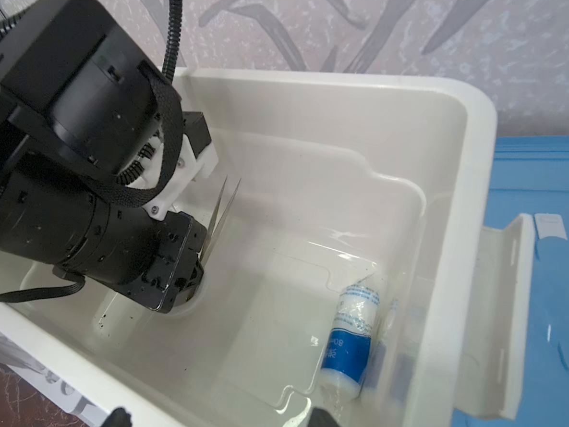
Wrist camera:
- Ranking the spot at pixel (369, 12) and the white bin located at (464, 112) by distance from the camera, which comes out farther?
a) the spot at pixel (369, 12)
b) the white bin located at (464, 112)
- a
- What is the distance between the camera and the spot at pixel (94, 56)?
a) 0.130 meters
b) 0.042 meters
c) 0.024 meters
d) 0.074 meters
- a
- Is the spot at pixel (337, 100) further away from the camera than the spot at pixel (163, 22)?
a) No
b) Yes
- a
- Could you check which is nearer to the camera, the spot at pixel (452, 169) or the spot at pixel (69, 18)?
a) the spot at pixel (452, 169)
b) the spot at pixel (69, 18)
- b
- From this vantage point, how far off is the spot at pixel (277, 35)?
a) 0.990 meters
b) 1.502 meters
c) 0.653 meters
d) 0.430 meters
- d
